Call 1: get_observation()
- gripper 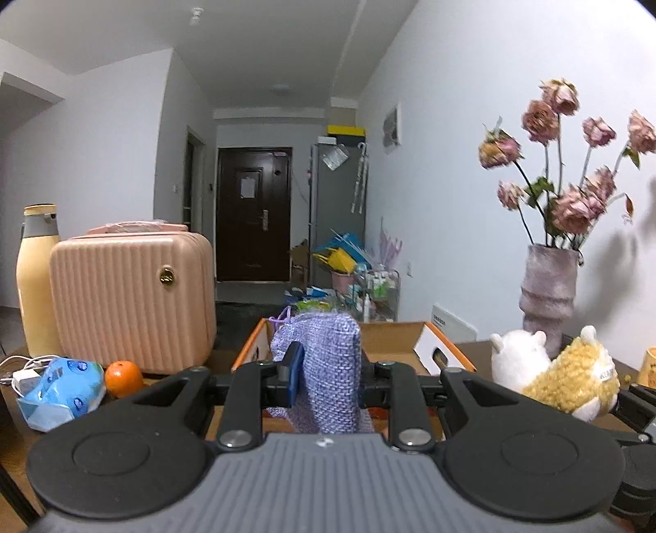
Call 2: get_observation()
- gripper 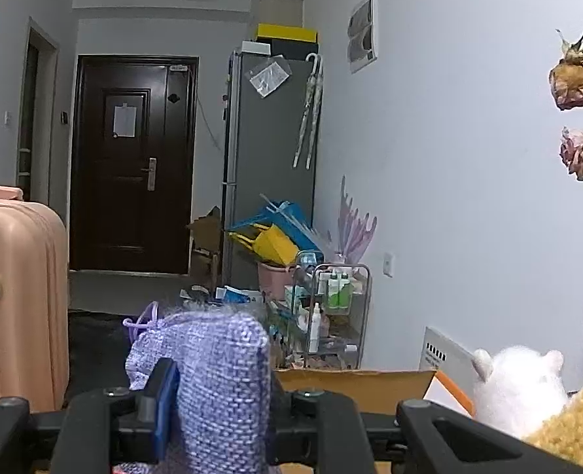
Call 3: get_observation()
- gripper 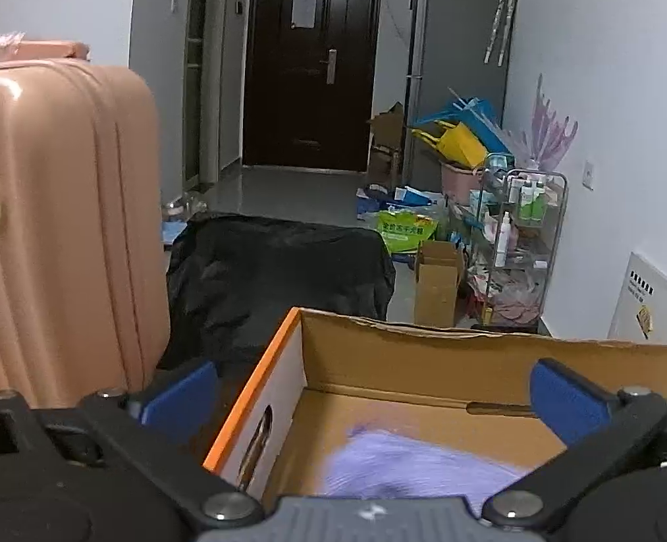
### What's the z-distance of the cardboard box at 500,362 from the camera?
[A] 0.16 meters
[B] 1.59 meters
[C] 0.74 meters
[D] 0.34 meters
D

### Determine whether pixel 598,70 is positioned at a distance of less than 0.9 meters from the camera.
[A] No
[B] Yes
A

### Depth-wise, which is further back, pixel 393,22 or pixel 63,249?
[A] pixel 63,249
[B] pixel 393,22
B

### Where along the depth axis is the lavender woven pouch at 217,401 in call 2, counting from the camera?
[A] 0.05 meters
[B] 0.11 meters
B

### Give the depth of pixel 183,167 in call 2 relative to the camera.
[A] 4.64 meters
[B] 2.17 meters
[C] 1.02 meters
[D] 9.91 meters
A

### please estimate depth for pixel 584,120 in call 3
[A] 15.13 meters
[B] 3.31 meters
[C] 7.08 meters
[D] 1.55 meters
D

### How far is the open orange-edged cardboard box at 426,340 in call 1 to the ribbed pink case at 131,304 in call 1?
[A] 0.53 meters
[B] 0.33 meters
A

